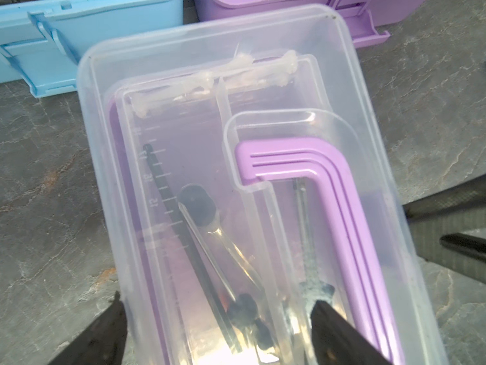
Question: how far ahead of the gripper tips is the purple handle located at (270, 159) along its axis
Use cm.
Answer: 4.5 cm

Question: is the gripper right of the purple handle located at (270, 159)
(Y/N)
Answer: N

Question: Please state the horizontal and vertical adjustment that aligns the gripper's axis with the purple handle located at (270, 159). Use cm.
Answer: right 3.0 cm, up 5.1 cm

